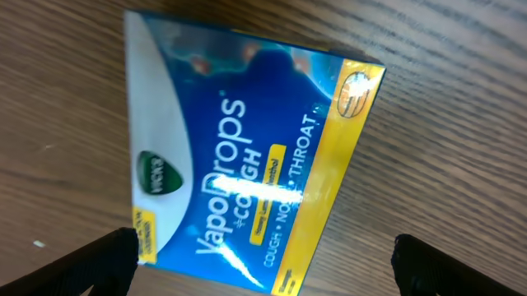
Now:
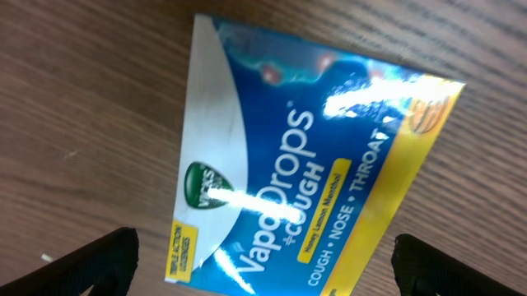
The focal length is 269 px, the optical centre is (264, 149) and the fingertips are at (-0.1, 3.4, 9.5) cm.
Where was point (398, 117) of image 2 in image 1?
[326, 103]
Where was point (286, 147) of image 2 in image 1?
[224, 134]
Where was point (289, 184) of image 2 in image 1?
[231, 169]
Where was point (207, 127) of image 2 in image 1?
[150, 117]
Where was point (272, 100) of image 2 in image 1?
[205, 90]
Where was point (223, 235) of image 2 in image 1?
[179, 219]
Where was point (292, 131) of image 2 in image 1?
[227, 119]
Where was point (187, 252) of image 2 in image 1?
[149, 236]
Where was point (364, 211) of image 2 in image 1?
[305, 195]
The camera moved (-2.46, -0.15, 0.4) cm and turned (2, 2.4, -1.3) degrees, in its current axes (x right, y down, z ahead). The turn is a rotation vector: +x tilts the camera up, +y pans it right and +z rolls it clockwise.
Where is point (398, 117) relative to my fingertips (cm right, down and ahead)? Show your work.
Match in image 1: (326, 103)
Lens distortion: small
With the camera's turn undone = (326, 103) rotated by (-2, -2.4, 1.3) degrees = (315, 114)
Shift in x = 315 - 398 = -83 px
Pixels from centre = 315 - 264 = 51 px
Depth = (focal length * move right - pixels from centre * move ahead) / shift = (269 * (-2.46) - 51 * 0.4) / (-83) = (-661.74 - 20.4) / (-83) = -682.14 / (-83) = 8.2 cm
Right of the camera = (x - centre x) * depth / focal length = (398 - 264) * 8.2 / 269 = 4.1 cm
Down from the camera = (y - centre y) * depth / focal length = (117 - 149) * 8.2 / 269 = -1.0 cm
From the fingertips = (right, down, depth) - fingertips = (4.1, -1.0, 8.2) - (-0.1, 3.4, 9.5) = (4.2, -4.4, -1.3) cm
Between the fingers? no
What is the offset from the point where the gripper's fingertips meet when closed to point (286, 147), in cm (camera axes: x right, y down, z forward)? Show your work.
Match in image 1: (224, 134)
Lens distortion: small
With the camera's turn undone = (224, 134) rotated by (-2, -2.4, 1.3) degrees = (213, 142)
Shift in x = 213 - 286 = -73 px
Pixels from centre = 213 - 264 = -51 px
Depth = (focal length * move right - pixels from centre * move ahead) / shift = (269 * (-2.46) - (-51) * 0.4) / (-73) = (-661.74 - (-20.4)) / (-73) = -641.34 / (-73) = 8.8 cm
Right of the camera = (x - centre x) * depth / focal length = (286 - 264) * 8.8 / 269 = 0.7 cm
Down from the camera = (y - centre y) * depth / focal length = (147 - 149) * 8.8 / 269 = -0.1 cm
From the fingertips = (right, down, depth) - fingertips = (0.7, -0.1, 8.8) - (-0.1, 3.4, 9.5) = (0.8, -3.5, -0.7) cm
Between the fingers? no
